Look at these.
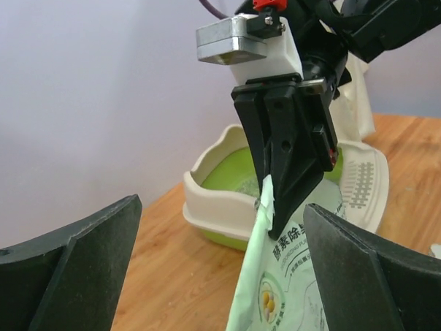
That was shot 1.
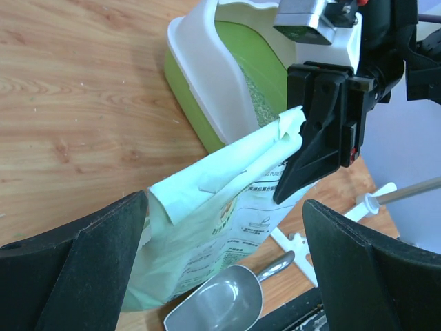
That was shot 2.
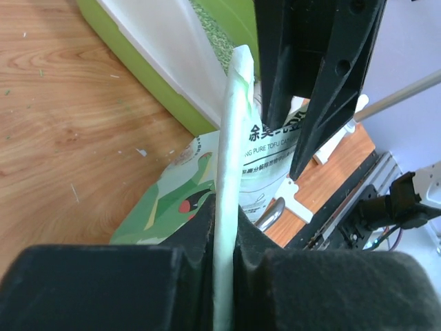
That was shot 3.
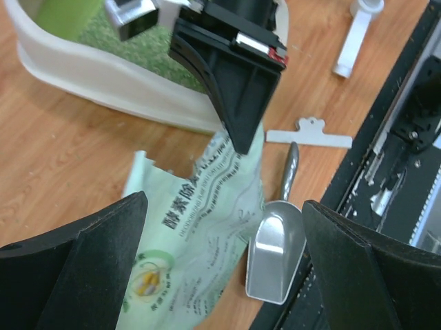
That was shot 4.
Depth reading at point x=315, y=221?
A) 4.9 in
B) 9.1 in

A)

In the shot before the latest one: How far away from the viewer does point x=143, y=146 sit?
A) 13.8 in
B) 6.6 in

A)

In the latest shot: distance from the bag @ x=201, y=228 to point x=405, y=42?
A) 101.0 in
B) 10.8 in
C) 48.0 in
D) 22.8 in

D)

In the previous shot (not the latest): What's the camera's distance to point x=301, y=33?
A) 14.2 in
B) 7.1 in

B)

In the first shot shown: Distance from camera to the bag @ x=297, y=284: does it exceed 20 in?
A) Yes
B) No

B)

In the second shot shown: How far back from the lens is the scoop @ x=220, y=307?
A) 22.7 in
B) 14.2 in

B)

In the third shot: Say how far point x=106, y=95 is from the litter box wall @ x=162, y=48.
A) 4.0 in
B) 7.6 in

A)

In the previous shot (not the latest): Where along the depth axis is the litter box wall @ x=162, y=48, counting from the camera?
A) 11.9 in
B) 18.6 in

A)

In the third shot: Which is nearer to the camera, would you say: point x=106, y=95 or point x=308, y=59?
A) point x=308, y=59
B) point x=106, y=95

A)

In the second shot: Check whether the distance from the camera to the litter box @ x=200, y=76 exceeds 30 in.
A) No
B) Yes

A)

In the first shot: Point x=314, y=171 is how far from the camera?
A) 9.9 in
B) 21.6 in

A)

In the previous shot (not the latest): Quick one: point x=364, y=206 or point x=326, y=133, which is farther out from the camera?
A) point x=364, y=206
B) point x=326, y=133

A)

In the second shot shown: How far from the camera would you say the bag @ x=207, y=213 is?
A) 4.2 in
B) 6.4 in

B)

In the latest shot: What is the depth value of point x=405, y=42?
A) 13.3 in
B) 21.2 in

B)

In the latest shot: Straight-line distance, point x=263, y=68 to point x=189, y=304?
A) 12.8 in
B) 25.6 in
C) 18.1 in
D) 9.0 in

D)

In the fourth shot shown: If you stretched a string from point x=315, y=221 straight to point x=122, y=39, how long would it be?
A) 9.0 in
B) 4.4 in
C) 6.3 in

A)

